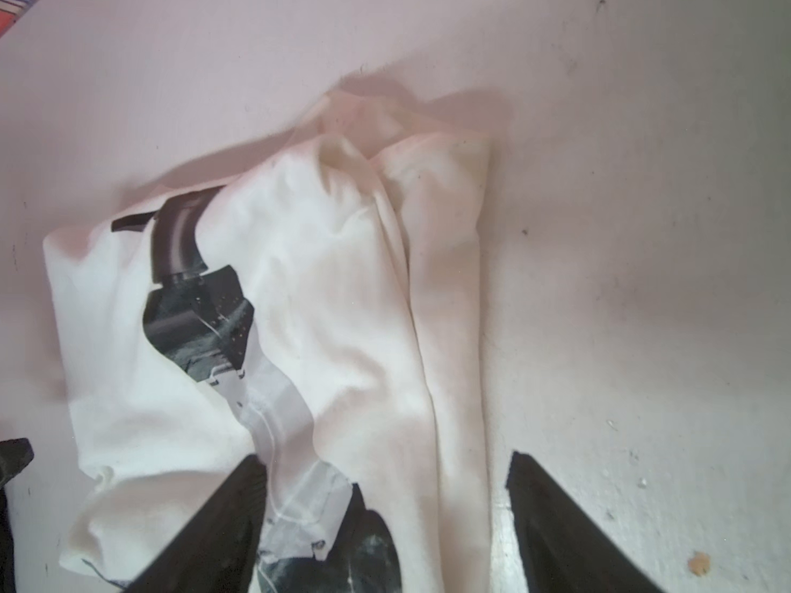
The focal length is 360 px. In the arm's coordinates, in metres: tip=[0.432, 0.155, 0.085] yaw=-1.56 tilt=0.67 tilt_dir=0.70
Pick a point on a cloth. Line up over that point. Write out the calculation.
Cloth: pixel (366, 293)
Going straight down, the gripper lands at: (444, 406)
Offset right in the picture ≈ -0.029 m
Offset up in the picture ≈ 0.042 m
Picture right, in the arm's axes = (cos(yaw), sin(yaw)) = (cos(-1.56), sin(-1.56)) = (0.011, -1.000)
Picture up, in the arm's axes = (-sin(yaw), cos(yaw)) = (1.000, 0.011)
Move = offset right × picture right + offset up × picture up = -0.029 × (0.011, -1.000) + 0.042 × (1.000, 0.011) = (0.042, 0.029) m
Target = tip + move = (0.432, 0.155) + (0.042, 0.029) = (0.474, 0.184) m
Length of the move = √(0.042² + 0.029²) = 0.051 m
Already lined up (within 0.02 m)? 0.051 ≥ 0.02, so no
